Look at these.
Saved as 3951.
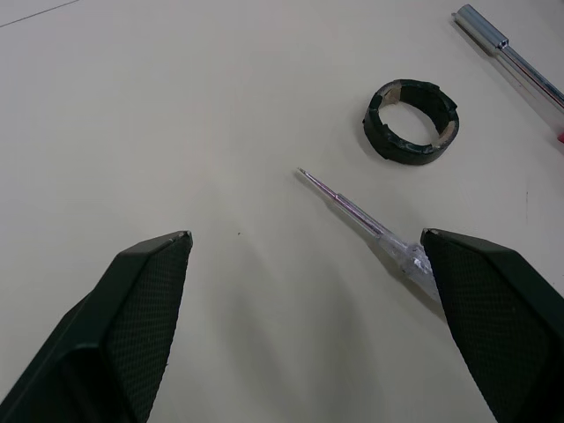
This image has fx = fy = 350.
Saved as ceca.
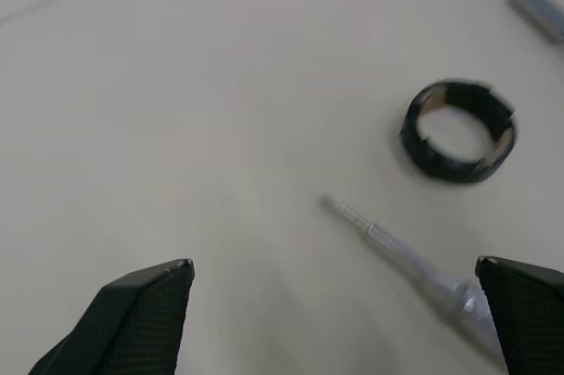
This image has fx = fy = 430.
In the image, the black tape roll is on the right.
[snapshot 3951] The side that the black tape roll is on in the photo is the right.
